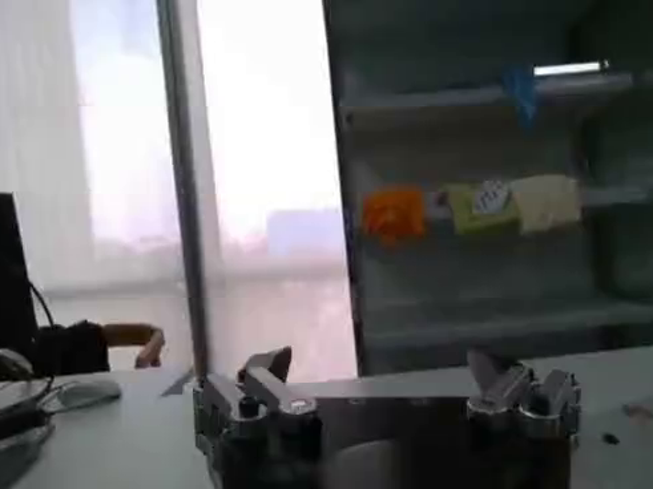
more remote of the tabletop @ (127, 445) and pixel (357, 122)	pixel (357, 122)
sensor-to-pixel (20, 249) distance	0.98 metres
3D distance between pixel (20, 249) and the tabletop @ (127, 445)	0.60 metres
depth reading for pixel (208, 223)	1.92 metres
